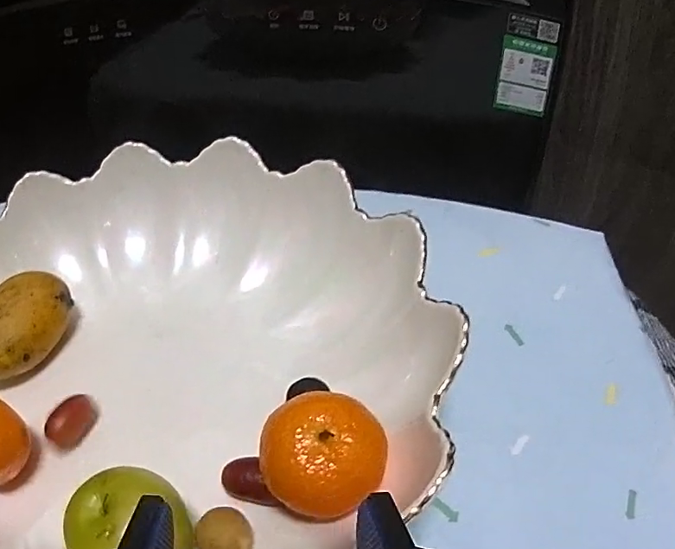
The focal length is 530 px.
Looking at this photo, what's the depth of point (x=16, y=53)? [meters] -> I'd say 0.420 m.
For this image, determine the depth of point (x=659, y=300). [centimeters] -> Depth: 52.2 cm.
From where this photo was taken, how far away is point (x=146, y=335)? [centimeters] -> About 27.0 cm.
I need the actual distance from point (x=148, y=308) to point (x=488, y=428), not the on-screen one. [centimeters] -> Estimated: 19.1 cm.
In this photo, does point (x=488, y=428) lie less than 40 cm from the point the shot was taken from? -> yes
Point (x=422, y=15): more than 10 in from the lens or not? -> yes
